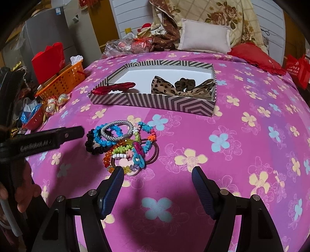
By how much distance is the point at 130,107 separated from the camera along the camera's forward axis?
0.270 metres

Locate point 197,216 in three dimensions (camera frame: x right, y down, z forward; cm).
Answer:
(5.2, 9.9, 11.8)

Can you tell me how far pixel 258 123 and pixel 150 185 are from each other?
9.71 inches

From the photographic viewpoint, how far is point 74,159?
0.201 metres

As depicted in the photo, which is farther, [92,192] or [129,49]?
[129,49]

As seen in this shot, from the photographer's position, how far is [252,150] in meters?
0.153

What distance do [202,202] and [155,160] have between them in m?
0.106

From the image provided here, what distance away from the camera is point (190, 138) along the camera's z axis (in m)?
0.192

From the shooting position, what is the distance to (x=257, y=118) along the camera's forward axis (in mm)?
192

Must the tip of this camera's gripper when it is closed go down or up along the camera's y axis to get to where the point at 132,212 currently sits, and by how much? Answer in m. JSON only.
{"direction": "down", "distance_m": 0.063}

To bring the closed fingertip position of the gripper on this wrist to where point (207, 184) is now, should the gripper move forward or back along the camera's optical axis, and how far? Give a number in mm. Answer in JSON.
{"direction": "back", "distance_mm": 46}

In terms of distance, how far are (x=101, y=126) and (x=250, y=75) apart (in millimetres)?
555

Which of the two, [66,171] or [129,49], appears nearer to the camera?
[66,171]

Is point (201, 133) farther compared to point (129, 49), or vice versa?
point (129, 49)

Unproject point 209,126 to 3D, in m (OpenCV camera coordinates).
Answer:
(0.096, -0.017, 0.200)

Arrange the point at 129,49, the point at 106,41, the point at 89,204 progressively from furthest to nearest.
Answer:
the point at 106,41 > the point at 129,49 > the point at 89,204

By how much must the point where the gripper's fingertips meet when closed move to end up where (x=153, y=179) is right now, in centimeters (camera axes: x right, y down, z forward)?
(-0.6, 2.3, 3.0)

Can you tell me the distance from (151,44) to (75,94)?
29.39 inches

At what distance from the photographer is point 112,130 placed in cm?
23.3

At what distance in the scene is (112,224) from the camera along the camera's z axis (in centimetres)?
12.2

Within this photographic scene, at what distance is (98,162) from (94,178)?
3.0 centimetres

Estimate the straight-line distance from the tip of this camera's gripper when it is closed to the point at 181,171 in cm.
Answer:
4.8

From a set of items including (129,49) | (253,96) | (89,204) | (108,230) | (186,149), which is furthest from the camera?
(129,49)

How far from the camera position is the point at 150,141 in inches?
7.58

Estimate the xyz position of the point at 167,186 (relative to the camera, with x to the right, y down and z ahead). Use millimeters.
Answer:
(15, 67, 150)

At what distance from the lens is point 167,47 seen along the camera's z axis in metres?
0.752

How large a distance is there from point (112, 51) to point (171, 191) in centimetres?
102.7
